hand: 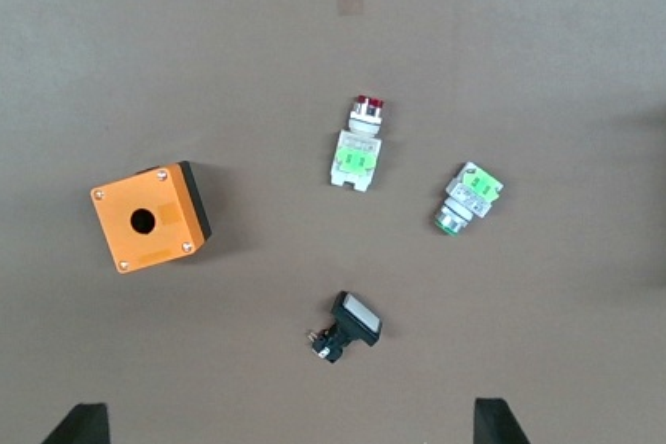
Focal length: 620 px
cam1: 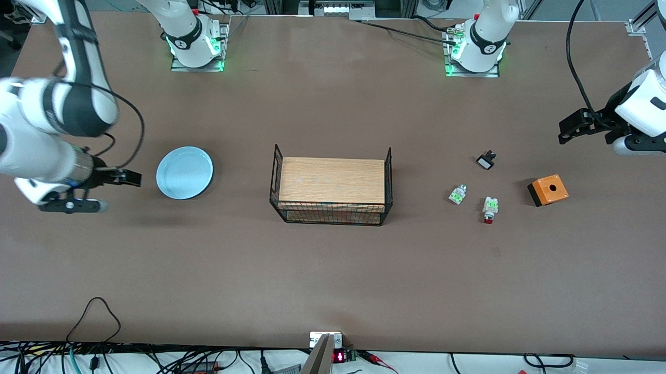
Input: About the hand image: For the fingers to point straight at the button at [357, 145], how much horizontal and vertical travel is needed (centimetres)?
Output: 3.0 right, 6.1 up
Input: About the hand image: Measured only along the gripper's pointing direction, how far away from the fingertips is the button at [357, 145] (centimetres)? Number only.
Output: 38.2
